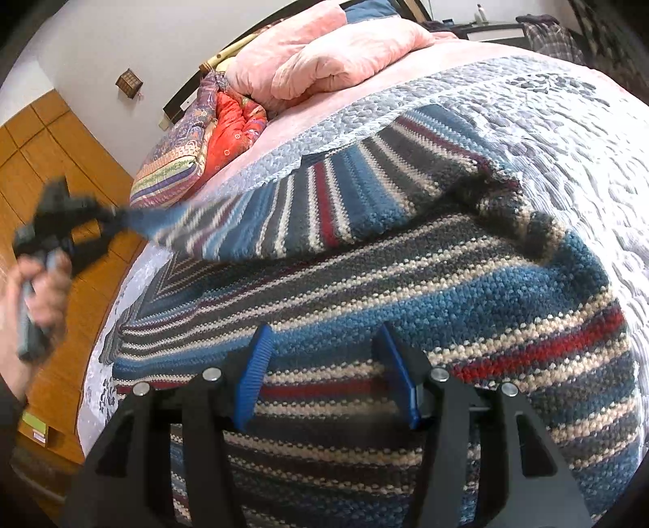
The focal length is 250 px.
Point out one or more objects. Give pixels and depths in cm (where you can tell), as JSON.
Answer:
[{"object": "bunched pink duvet", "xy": [325, 61], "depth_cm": 52.9}, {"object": "wooden wardrobe", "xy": [61, 142]}, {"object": "red cushion", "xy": [235, 130], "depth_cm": 74.9}, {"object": "patterned pillow", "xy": [175, 163], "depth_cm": 65.1}, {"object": "striped knitted sweater", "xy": [406, 293], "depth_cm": 13.6}, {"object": "quilted bedspread", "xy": [568, 163]}]

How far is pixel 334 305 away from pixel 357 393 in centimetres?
6.0

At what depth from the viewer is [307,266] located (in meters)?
0.20

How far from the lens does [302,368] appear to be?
0.481 ft

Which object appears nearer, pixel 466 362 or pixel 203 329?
pixel 466 362

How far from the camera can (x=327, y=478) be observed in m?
0.10

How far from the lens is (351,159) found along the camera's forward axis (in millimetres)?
249

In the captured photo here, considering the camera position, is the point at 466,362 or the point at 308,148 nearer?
the point at 466,362

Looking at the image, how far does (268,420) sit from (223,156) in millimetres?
830

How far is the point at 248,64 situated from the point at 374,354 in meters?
1.06

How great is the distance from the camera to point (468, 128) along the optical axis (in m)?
0.17

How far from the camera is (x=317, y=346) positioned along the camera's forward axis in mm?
150

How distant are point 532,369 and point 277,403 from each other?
142 millimetres

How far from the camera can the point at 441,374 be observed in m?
0.07

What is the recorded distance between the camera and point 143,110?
134.2 centimetres

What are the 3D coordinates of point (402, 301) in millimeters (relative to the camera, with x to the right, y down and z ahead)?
(42, 18, 135)

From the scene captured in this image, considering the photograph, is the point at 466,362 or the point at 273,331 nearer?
the point at 466,362

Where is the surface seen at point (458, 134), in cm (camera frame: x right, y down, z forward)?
(10.8, -11.1, 16.6)
